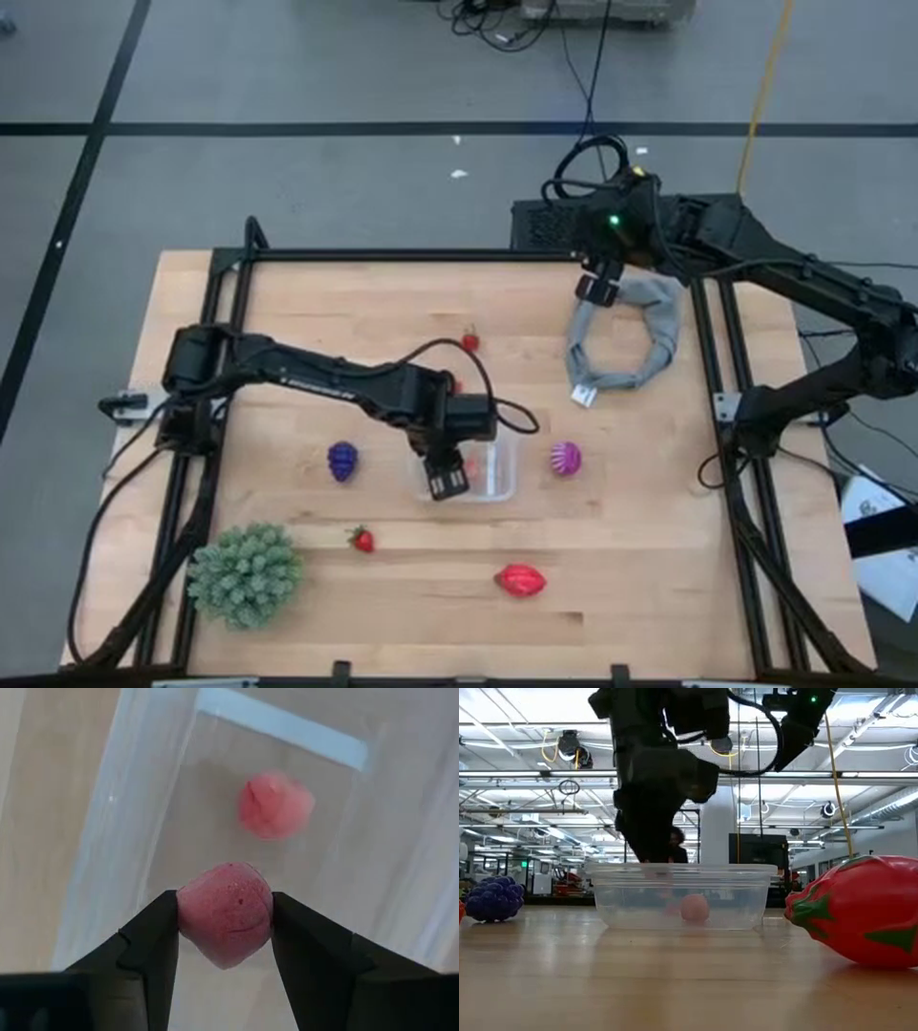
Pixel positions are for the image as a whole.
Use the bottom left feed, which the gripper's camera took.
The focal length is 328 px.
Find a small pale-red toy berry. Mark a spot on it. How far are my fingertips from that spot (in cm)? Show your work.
Where the fingertips would meet: pixel (229, 909), depth ≈ 11.0 cm
Small pale-red toy berry: pixel (224, 913), depth ≈ 9.1 cm
Ahead = object depth − fingertip depth = 9.1 − 11.0 = -1.9 cm
Right of the fingertips ≈ -0.3 cm
Down from the fingertips ≈ -0.2 cm
Straight-line distance = √(ahead² + right² + down²) = √((-1.9)² + (-0.3)² + (-0.2)²) = 1.9 cm
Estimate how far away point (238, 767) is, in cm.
14.8
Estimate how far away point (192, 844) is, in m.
0.152
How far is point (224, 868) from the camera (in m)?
0.100
